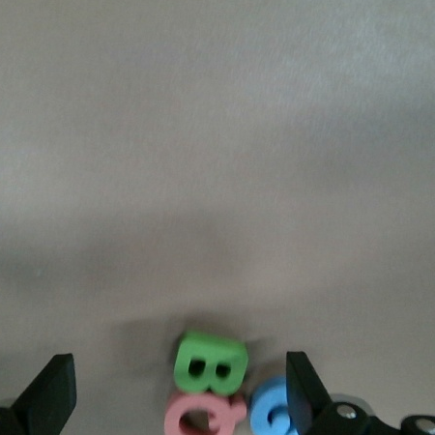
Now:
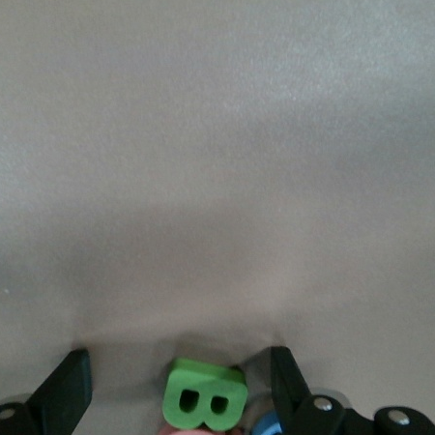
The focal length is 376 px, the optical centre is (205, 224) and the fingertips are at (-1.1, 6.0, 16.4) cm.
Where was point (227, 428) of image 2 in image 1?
[230, 392]
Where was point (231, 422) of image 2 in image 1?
[233, 387]
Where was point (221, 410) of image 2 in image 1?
[225, 376]
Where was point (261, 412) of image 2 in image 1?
[261, 379]
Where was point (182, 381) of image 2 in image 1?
[191, 351]
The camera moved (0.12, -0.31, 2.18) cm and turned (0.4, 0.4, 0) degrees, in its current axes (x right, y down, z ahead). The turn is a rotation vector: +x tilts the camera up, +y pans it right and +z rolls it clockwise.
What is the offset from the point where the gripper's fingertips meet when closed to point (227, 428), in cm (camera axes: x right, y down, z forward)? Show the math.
Match in image 1: (230, 392)
Lens distortion: small
With the camera's turn undone = (230, 392) rotated by (-0.4, -0.4, 0) degrees = (227, 395)
Shift in y = 395 - 428 = -33 px
Pixels from centre = 395 - 224 = 171 px
Depth = (focal length × move down - pixels from centre × move ahead) / shift = (376 × (-0.31) - 171 × 2.18) / (-33) = (-116.56 - 372.78) / (-33) = -489.34 / (-33) = 14.8 cm
Right of the camera = (x - centre x) × depth / focal length = (227 - 205) × 14.8 / 376 = 0.9 cm
Down from the camera = (y - centre y) × depth / focal length = (428 - 224) × 14.8 / 376 = 8.0 cm
From the fingertips = (right, down, depth) - fingertips = (0.9, 8.0, 14.8) - (-1.1, 6.0, 16.4) = (2.0, 2.0, -1.6) cm
Between the fingers? no
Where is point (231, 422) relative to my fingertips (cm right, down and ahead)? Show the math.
Match in image 1: (233, 387)
Lens distortion: small
With the camera's turn undone = (233, 387) rotated by (-0.4, -0.4, 0) degrees = (230, 390)
Shift in y = 390 - 422 = -32 px
Pixels from centre = 390 - 224 = 166 px
Depth = (focal length × move down - pixels from centre × move ahead) / shift = (376 × (-0.31) - 166 × 2.18) / (-32) = (-116.56 - 361.88) / (-32) = -478.44 / (-32) = 15.0 cm
Right of the camera = (x - centre x) × depth / focal length = (231 - 205) × 15.0 / 376 = 1.0 cm
Down from the camera = (y - centre y) × depth / focal length = (422 - 224) × 15.0 / 376 = 7.9 cm
From the fingertips = (right, down, depth) - fingertips = (1.0, 7.9, 15.0) - (-1.1, 6.0, 16.4) = (2.1, 1.9, -1.4) cm
Between the fingers? no
